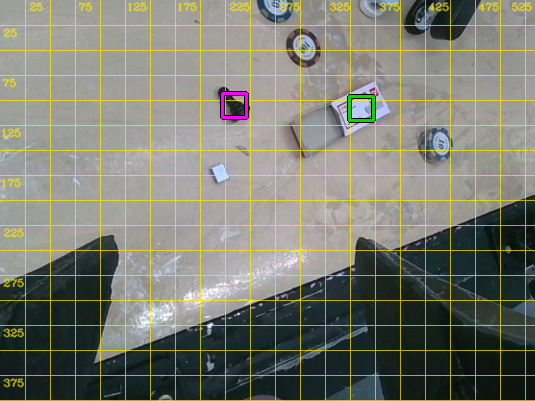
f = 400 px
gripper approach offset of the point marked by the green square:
25.9 cm.
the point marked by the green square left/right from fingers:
11.9 cm to the right.
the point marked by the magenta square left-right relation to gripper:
Left.
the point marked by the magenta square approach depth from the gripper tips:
21.3 cm.
